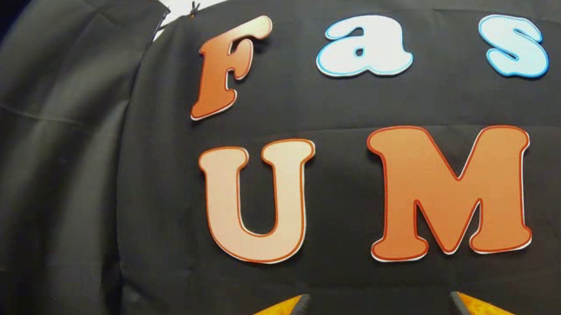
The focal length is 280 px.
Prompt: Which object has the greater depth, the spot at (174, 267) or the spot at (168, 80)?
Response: The spot at (168, 80).

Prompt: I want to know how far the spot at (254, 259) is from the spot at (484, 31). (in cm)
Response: 87.3 centimeters.

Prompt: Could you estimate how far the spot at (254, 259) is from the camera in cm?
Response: 60.0 centimeters.

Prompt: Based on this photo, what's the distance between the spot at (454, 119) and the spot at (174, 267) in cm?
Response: 81.2 centimeters.

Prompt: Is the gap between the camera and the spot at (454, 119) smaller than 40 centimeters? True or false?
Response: False.

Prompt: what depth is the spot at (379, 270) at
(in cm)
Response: 50.4 centimeters.

